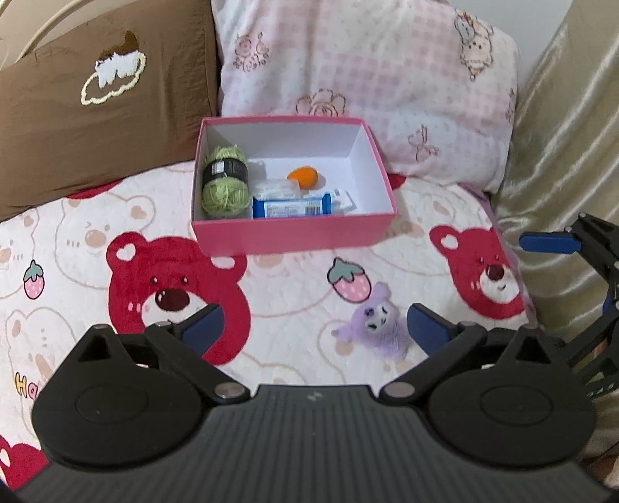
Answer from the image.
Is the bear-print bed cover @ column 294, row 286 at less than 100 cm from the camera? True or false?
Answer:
True.
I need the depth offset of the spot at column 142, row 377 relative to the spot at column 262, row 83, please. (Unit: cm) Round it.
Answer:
-39
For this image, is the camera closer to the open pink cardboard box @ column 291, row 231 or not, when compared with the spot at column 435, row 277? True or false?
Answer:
True.
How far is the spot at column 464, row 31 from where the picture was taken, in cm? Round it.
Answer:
39
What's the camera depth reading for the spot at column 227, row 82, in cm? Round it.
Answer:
46
